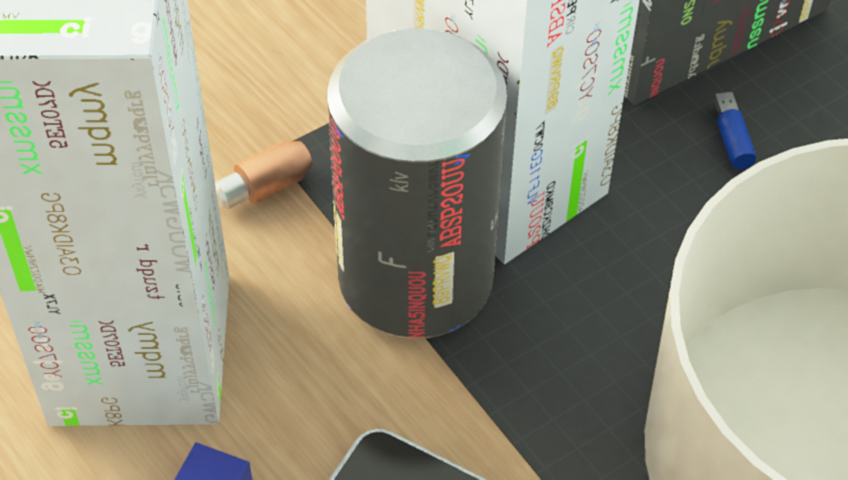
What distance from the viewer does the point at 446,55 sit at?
0.584m

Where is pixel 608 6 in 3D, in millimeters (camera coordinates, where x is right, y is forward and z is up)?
(70, 594, 88)

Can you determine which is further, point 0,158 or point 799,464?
point 799,464

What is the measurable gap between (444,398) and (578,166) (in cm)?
11.4

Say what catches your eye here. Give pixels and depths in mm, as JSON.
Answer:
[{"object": "plug", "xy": [264, 174], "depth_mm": 684}]

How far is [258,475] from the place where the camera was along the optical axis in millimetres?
616

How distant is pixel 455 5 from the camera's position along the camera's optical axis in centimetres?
59.3

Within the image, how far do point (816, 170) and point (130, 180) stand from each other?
0.265 meters

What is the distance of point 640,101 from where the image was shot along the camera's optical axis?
73.4cm

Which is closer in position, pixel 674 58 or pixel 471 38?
pixel 471 38

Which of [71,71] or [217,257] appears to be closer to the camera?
[71,71]

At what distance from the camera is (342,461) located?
0.612 meters

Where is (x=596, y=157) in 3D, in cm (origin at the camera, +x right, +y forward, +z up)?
(7.4, 67.0, 3.5)

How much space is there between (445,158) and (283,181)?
0.147 m

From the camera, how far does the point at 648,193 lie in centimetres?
70.2

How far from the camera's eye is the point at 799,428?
0.625 m

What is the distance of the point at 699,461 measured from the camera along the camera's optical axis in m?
0.547

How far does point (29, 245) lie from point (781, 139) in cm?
35.7
